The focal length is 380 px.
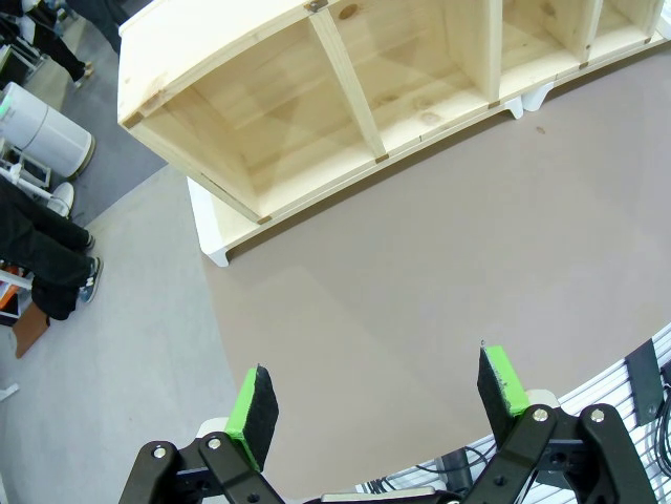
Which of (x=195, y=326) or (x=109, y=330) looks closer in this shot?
(x=195, y=326)

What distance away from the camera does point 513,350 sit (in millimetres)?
453

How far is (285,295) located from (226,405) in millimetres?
1053

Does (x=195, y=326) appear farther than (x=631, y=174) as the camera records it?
Yes

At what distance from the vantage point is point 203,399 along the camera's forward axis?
1.45m

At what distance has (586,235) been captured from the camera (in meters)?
0.46

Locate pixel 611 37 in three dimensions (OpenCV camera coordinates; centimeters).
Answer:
(47.1, -37.5, 44.1)

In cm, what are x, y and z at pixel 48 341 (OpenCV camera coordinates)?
(-183.0, 53.8, 189.7)

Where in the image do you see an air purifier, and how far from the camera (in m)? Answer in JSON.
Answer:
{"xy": [42, 130], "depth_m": 1.746}

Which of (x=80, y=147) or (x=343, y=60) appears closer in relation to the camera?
(x=343, y=60)

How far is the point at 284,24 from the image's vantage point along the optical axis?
0.918 ft

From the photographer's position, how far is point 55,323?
6.282 ft

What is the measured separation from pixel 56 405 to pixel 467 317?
239.6 centimetres

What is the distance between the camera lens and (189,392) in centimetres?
147.9

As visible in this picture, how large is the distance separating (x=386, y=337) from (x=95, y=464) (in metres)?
1.97

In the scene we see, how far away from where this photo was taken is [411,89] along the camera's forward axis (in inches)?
20.64

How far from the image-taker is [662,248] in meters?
0.41

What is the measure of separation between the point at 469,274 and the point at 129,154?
216.9 cm
